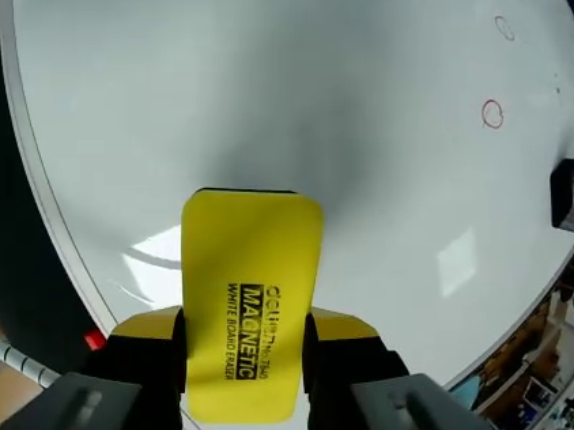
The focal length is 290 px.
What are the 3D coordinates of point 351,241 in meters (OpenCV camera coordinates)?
(0.043, 0.018, 0.186)

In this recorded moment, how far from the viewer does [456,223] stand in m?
0.204

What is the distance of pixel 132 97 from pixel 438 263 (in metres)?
0.250

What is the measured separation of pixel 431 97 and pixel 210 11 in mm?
167

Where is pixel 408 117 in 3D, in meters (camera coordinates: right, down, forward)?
(0.088, -0.065, 0.181)

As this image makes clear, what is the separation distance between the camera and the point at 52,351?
162 mm

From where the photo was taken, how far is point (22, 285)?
14.9 centimetres

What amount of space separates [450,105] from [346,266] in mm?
147

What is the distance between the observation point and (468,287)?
0.727 feet

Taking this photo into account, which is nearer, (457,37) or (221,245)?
(221,245)

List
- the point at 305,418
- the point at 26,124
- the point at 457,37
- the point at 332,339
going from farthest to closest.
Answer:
the point at 305,418 > the point at 457,37 > the point at 26,124 > the point at 332,339

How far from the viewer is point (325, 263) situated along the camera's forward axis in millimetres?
185

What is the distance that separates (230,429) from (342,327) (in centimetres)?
20.2

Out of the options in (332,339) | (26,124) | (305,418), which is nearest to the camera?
(332,339)

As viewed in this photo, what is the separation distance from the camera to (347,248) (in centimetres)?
18.7

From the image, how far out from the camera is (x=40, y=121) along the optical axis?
0.131 m

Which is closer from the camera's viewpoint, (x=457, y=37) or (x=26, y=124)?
(x=26, y=124)

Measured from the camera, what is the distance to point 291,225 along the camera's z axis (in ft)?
0.298

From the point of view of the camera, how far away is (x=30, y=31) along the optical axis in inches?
4.44

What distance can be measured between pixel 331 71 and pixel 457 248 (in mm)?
171

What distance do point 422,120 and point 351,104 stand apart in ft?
0.192

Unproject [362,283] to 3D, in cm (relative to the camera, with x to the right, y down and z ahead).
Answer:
(5.4, 4.9, 19.4)

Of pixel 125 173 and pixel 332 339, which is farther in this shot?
pixel 125 173
